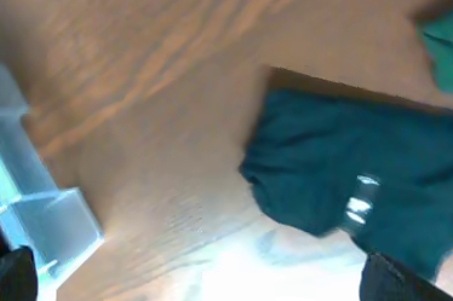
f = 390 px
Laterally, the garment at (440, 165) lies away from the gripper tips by 8.0 inches to the right.
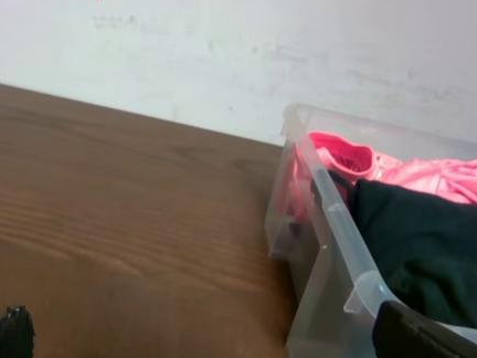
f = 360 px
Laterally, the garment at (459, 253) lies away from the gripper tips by 6.2 inches to the right.
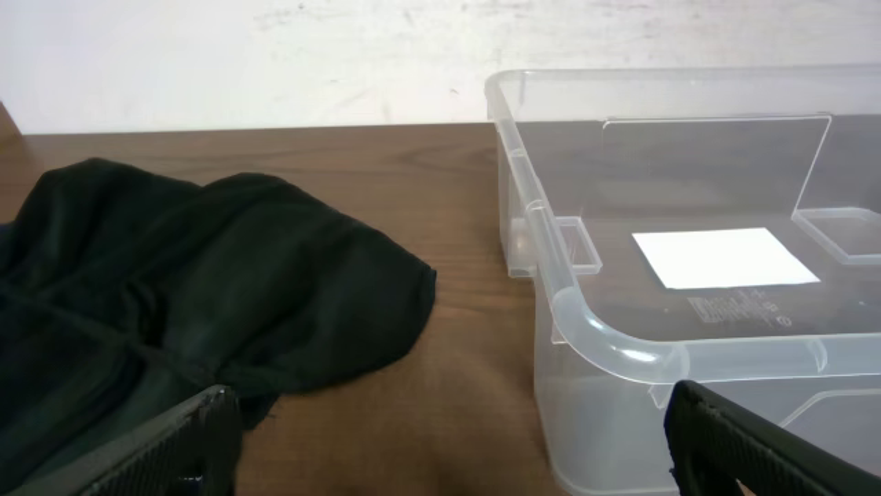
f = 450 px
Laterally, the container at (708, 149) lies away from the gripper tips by 9.0 inches to the right.
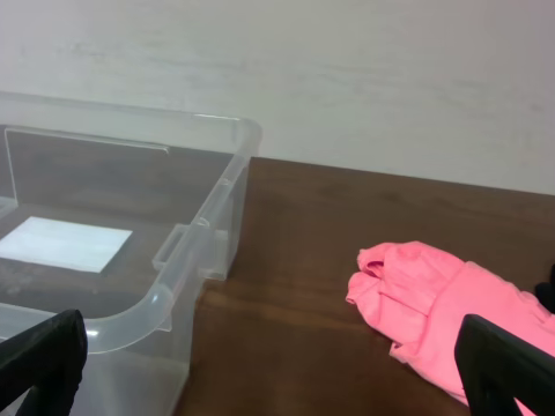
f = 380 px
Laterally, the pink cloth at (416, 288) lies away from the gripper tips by 4.6 inches to the right.
